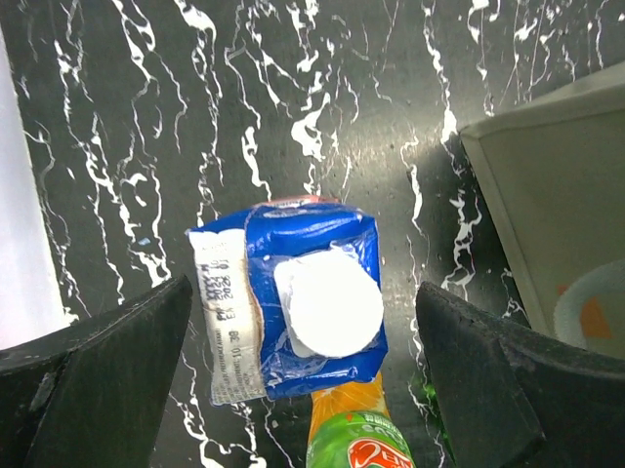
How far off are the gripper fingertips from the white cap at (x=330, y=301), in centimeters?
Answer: 4cm.
